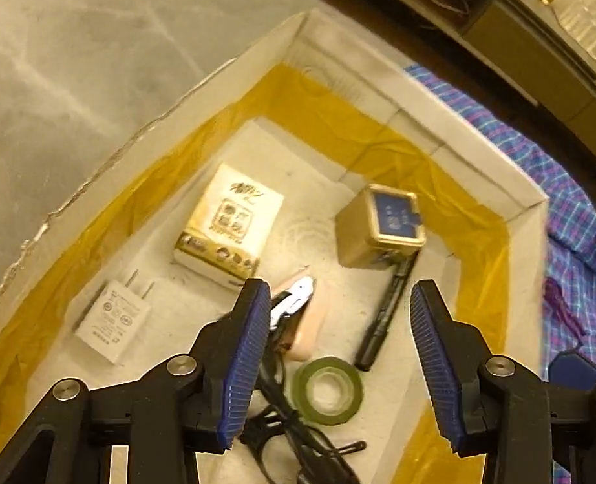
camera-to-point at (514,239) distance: 0.26 metres
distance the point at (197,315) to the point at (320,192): 0.14 metres
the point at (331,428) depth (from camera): 0.25 metres
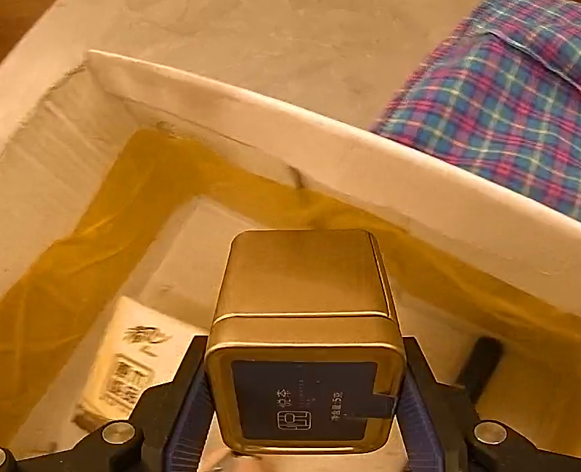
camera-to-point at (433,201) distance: 0.11 metres
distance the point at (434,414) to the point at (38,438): 0.22 metres
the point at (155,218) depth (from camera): 0.23 metres
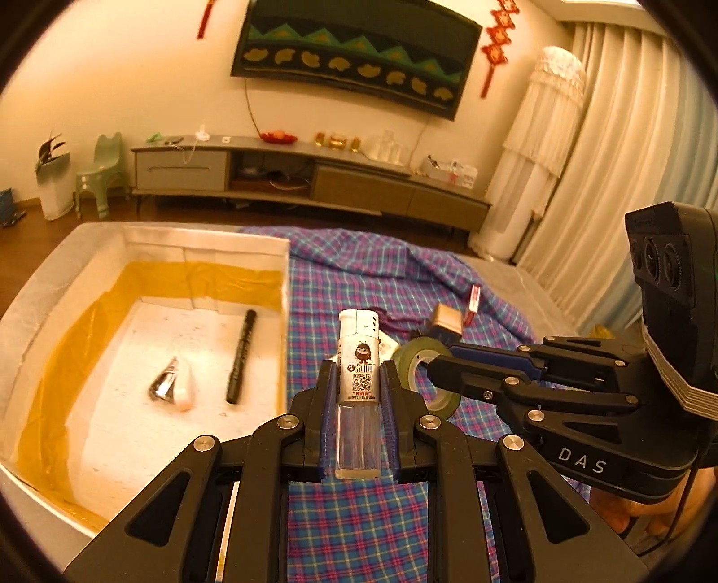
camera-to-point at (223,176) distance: 1.28 metres
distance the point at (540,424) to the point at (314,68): 1.73 metres
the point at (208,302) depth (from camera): 0.33 metres
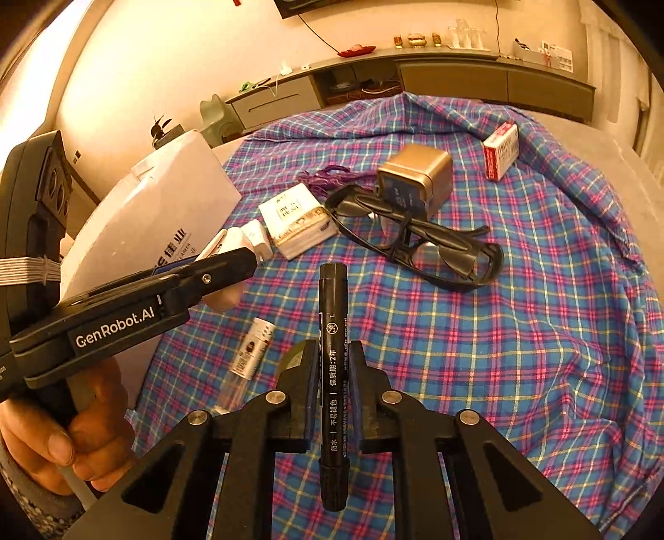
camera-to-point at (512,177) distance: 0.19 metres
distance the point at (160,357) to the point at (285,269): 0.16 metres
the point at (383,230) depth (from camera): 0.21 metres
